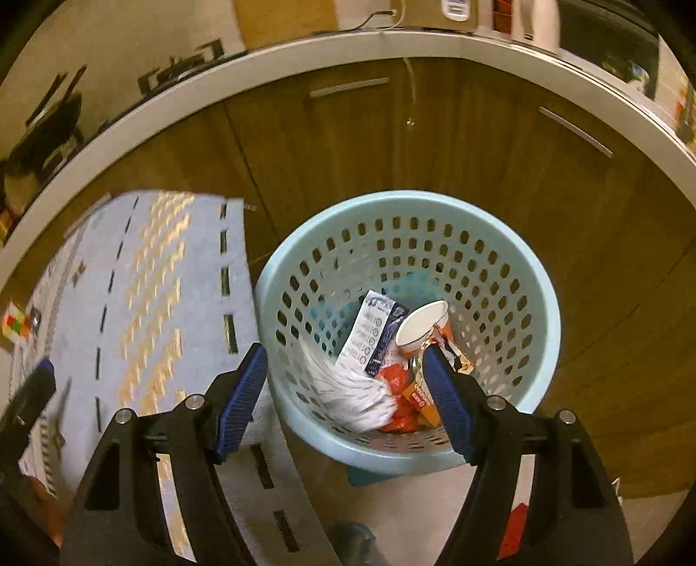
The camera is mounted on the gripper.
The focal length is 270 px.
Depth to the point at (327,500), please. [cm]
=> Approx. 47.1 cm.
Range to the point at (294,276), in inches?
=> Approx. 10.7 in.
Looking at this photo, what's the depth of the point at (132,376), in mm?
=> Approx. 124 mm.
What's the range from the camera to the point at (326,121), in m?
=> Approx. 0.392 m.
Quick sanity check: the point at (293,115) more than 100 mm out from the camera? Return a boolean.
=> True
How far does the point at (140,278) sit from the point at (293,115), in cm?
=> Approx. 33.6 cm.
